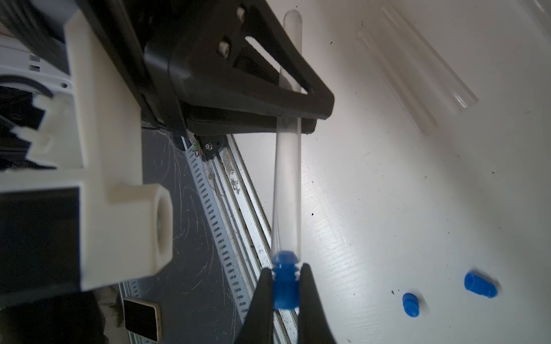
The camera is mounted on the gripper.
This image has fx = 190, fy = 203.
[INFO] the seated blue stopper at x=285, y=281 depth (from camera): 3.3 inches
